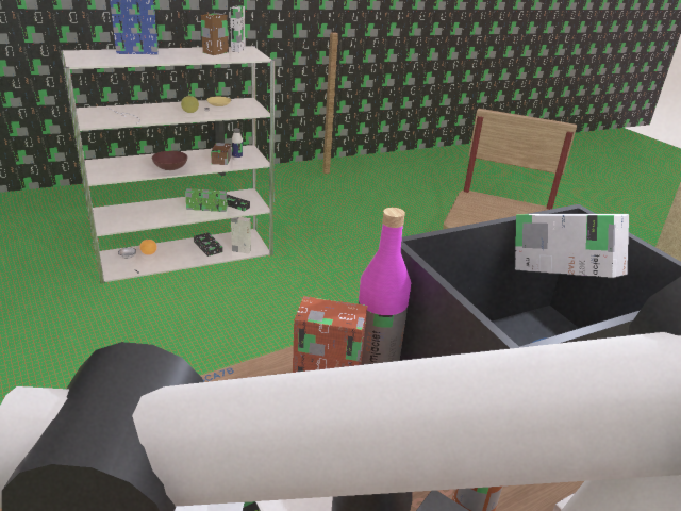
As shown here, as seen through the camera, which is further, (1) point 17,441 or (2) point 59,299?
(2) point 59,299

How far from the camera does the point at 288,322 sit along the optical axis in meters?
2.60

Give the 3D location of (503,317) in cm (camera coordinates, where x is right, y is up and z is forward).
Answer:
(31.5, -12.0, 114.3)

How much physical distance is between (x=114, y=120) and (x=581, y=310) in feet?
6.82

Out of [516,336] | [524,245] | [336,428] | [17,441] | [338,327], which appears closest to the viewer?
[336,428]

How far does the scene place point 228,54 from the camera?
102.72 inches

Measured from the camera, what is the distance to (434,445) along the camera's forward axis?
32.3 centimetres

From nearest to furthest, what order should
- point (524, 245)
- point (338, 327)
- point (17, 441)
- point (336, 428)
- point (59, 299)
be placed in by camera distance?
1. point (336, 428)
2. point (17, 441)
3. point (338, 327)
4. point (524, 245)
5. point (59, 299)

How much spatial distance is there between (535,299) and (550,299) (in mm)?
43

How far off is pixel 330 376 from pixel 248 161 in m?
2.58

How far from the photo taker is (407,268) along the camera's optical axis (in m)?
0.91

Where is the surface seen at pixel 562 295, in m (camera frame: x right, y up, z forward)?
(0.432, -0.078, 1.155)

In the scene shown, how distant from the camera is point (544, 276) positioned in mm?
1135

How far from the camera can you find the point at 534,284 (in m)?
1.14

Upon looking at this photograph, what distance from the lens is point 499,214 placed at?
2603 millimetres

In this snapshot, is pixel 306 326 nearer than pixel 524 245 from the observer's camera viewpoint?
Yes

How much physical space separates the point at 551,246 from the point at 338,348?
15.48 inches

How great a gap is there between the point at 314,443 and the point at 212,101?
265.4 centimetres

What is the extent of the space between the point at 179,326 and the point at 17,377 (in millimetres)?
623

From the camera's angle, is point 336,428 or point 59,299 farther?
point 59,299

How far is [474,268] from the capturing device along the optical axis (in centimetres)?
103.5

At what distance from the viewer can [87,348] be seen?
2.36m

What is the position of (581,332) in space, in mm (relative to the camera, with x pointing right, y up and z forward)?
(306, -98, 753)
